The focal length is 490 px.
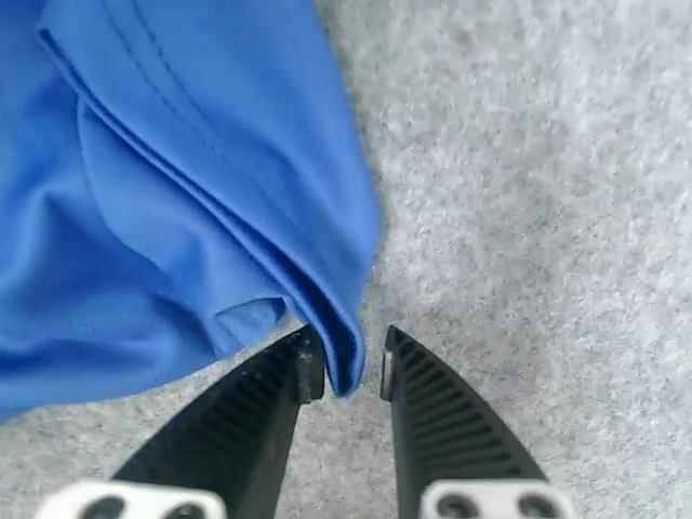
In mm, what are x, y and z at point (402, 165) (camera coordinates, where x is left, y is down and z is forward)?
(-19, -28, 154)

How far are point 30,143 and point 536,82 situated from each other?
0.145m

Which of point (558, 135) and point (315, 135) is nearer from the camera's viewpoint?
point (315, 135)

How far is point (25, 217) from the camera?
0.414 feet

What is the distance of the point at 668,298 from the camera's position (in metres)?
0.200

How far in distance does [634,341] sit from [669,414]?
0.054m

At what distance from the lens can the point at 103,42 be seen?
0.119 metres

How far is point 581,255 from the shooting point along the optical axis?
18.3 centimetres

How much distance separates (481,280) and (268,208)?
8.5 centimetres

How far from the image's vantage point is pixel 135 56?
0.121 metres

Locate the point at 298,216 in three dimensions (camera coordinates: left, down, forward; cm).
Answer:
(1.2, -1.1, 13.6)

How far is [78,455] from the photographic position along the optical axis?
165 millimetres

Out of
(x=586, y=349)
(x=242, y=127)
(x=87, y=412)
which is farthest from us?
(x=586, y=349)

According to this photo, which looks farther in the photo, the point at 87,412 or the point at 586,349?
the point at 586,349

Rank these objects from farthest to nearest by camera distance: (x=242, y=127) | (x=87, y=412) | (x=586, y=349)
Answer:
(x=586, y=349), (x=87, y=412), (x=242, y=127)

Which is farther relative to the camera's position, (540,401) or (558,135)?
(540,401)

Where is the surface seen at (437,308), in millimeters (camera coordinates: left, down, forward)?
(-34, 19, 176)

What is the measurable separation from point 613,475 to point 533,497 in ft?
0.660

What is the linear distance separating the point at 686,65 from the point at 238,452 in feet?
0.603

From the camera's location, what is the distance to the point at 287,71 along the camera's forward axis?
127 mm

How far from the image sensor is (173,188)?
12.9 centimetres

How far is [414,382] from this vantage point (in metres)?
0.110

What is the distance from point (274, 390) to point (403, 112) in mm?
89
